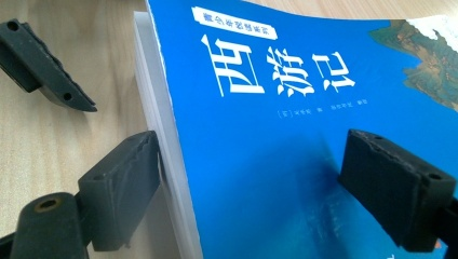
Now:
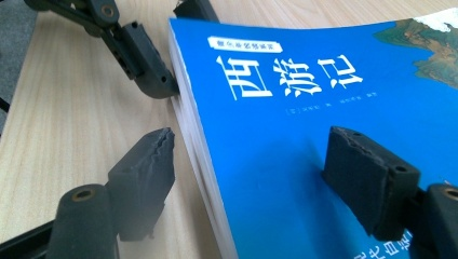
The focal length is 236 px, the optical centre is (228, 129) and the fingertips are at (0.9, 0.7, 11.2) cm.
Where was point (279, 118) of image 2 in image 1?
[270, 120]
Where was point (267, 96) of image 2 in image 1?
[258, 93]
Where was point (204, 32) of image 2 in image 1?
[188, 2]
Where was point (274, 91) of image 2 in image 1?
[266, 87]
